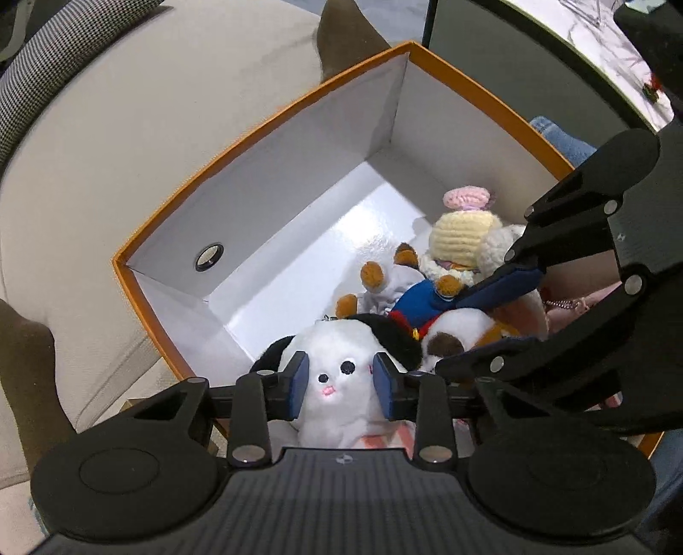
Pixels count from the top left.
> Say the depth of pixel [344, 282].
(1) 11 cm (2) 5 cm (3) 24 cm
3
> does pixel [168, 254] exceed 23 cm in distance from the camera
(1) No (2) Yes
1
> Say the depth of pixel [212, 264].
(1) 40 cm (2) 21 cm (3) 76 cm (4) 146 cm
2
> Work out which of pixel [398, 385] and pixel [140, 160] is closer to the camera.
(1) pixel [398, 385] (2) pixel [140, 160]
1
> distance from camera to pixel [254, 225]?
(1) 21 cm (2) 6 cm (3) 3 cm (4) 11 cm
1
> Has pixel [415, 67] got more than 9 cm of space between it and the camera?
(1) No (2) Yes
2
